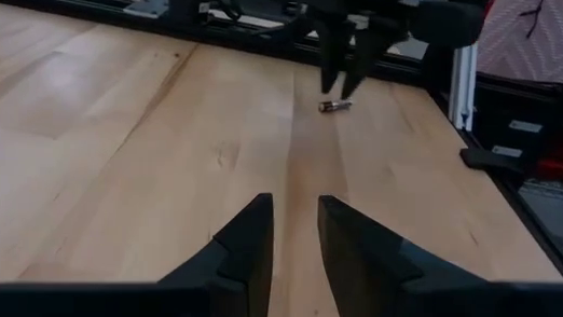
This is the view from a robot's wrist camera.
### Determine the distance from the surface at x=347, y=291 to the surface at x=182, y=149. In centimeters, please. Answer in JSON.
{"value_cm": 22}

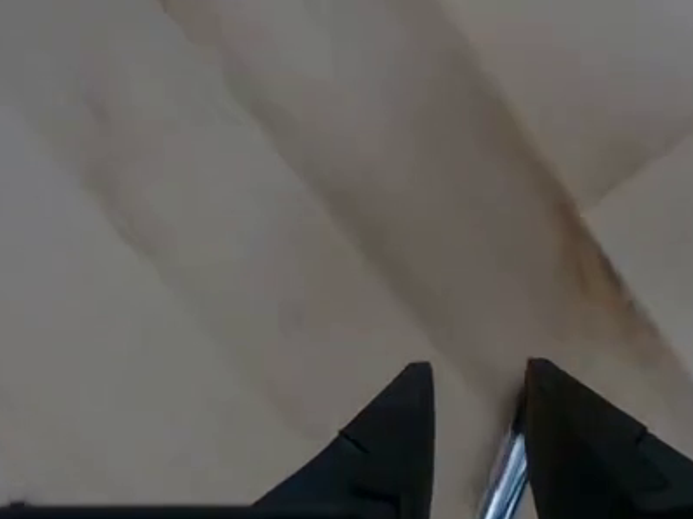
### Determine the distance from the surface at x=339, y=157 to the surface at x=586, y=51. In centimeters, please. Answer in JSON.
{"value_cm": 6}

